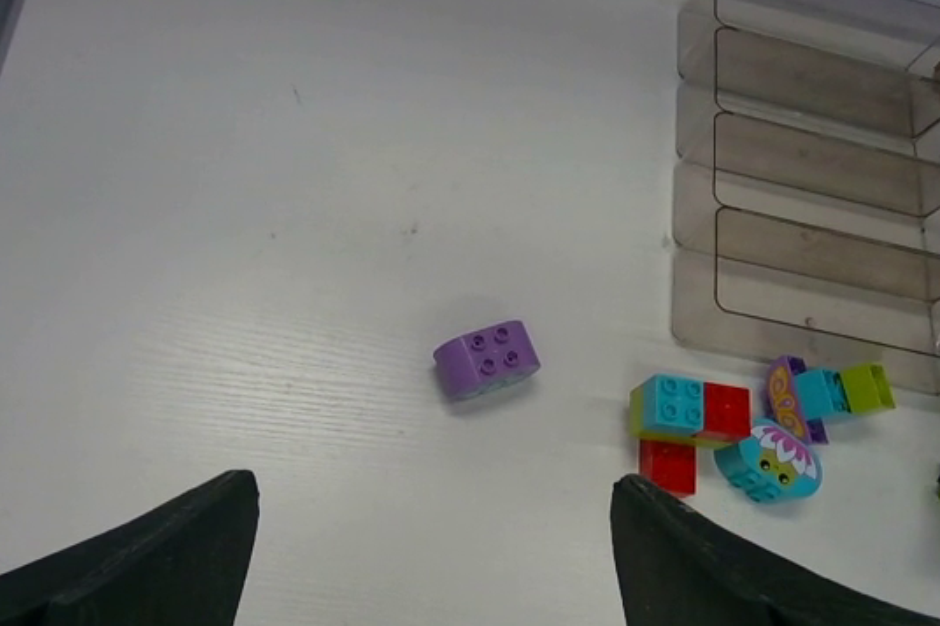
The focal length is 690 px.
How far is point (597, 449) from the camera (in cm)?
45.9
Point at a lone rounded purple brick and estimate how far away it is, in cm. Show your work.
Location: (490, 358)
Edges: (438, 377), (532, 343)
Apparent size = √((532 − 438)² + (377 − 343)²) = 100 px
Actual size ≈ 6.2 cm
Distance from the camera = focal length × actual size ÷ apparent size = 690 × 6.2 ÷ 100 = 42.8 cm
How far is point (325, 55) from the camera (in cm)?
50.7
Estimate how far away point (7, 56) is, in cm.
46.4
